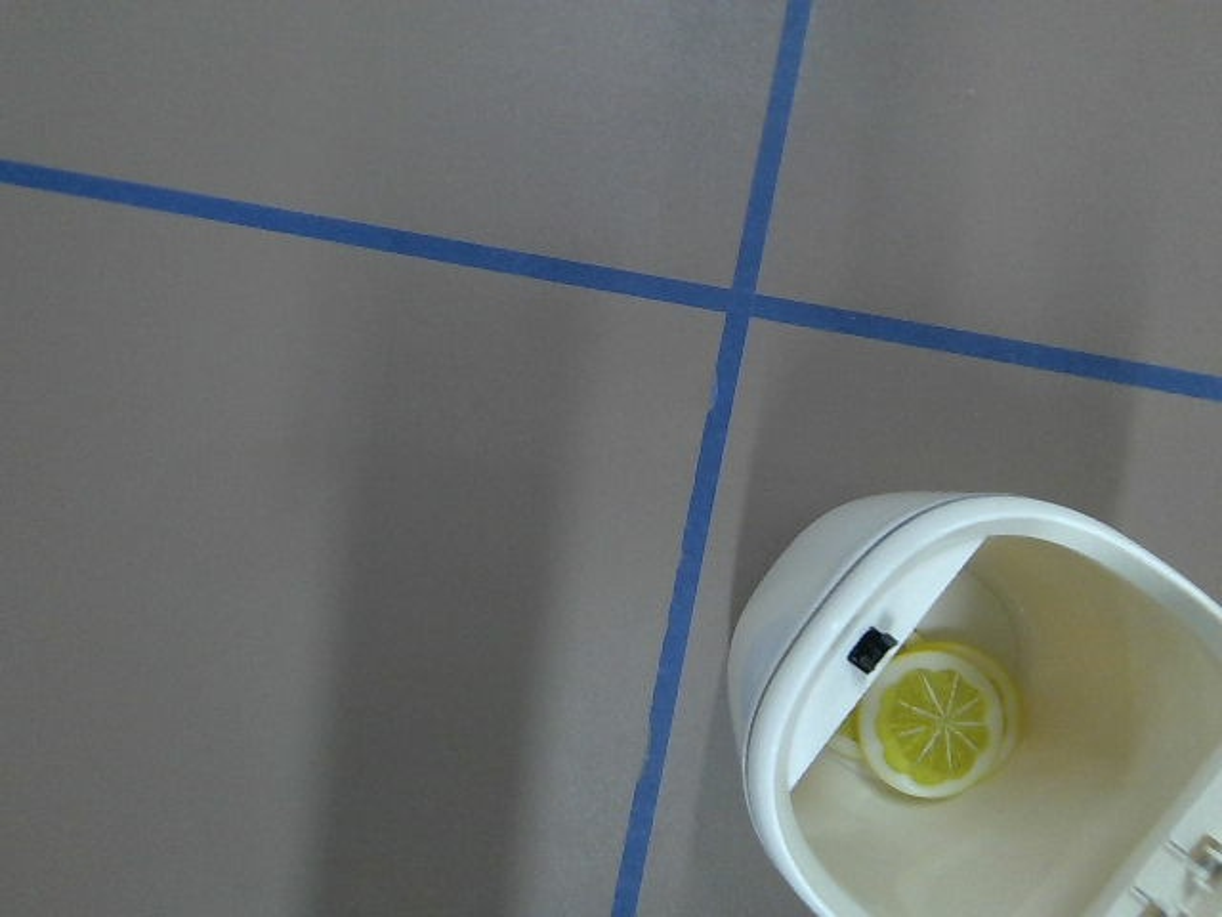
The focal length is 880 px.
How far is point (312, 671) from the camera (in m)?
0.380
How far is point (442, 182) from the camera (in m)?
0.377
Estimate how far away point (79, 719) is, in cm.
38.4
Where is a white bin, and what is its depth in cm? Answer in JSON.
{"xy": [1100, 816], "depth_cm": 29.6}
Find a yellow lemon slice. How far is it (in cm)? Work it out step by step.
Pixel: (930, 721)
Endpoints: (880, 777), (984, 673)
Apparent size = √((984 − 880)² + (777 − 673)²) = 147 px
Actual size ≈ 5.9 cm
Depth = focal length × actual size / apparent size = 880 × 5.9 / 147 = 35.3 cm
